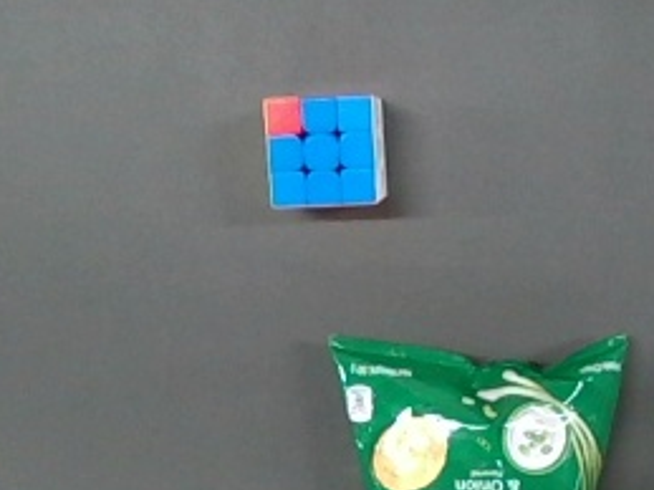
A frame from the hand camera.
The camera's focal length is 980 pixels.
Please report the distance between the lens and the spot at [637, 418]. 55.3cm
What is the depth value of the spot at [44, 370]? 59.1cm
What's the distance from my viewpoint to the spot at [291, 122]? 51.0cm
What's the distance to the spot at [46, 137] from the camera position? 57.7cm
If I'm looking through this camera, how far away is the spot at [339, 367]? 54.4cm
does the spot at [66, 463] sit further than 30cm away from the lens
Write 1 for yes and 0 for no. 1
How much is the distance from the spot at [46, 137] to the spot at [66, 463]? 19.1cm
